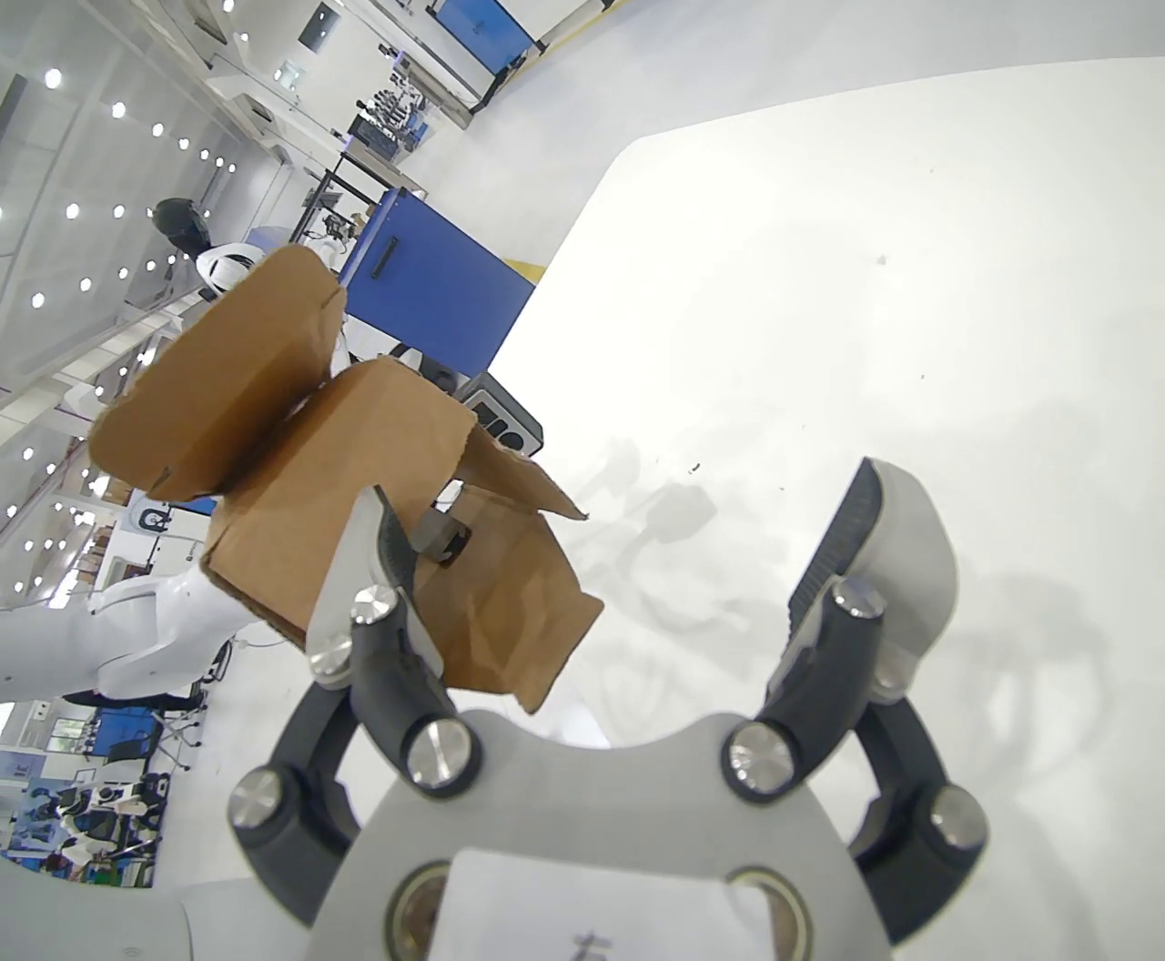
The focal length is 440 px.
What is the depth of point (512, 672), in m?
0.15
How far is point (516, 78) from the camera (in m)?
4.76
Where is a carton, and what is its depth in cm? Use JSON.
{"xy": [240, 411], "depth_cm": 11.9}
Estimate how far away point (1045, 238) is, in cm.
25.4
